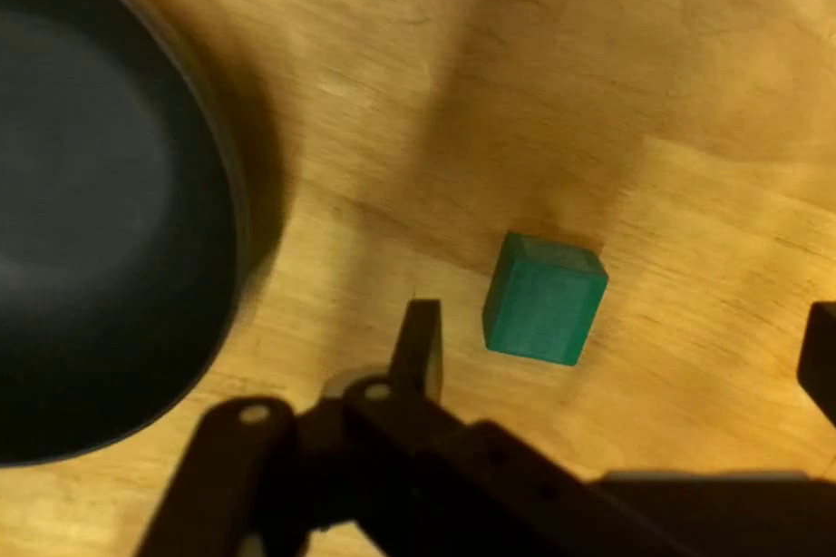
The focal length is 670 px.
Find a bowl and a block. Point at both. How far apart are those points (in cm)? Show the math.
Bowl: at (58, 327), depth ≈ 24.6 cm
Block: at (546, 306), depth ≈ 24.3 cm
Gap in the image plane ≈ 18.0 cm
Depth gap = 24.6 − 24.3 = 0.3 cm
Straight-line distance = √(gap in the image plane² + depth gap²) = √(18.0² + 0.3²) = 18.0 cm
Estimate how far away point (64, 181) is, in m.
0.237
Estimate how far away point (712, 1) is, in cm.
23.1
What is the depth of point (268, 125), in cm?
23.6
